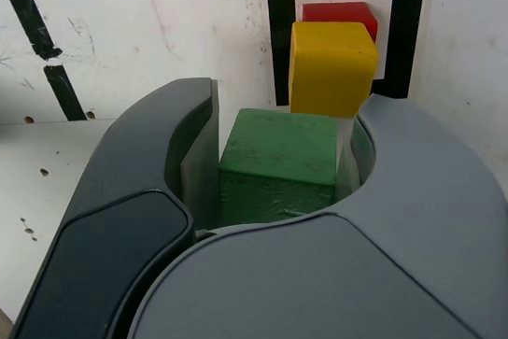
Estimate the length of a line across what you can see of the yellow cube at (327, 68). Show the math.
Actual span ≈ 4.2 cm
Edges: (290, 66), (374, 71)
Span in pixels = √((374 − 290)² + (71 − 66)²) = 84 px
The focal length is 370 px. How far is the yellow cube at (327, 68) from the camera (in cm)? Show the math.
Depth = focal length × actual span ÷ span in pixels = 370 × 4.2 ÷ 84 = 18.5 cm
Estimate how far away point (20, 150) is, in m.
0.37
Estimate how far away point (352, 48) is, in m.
0.19
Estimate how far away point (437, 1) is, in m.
0.23
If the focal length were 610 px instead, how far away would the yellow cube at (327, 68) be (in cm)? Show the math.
Depth = focal length × actual span ÷ span in pixels = 610 × 4.2 ÷ 84 = 30.5 cm
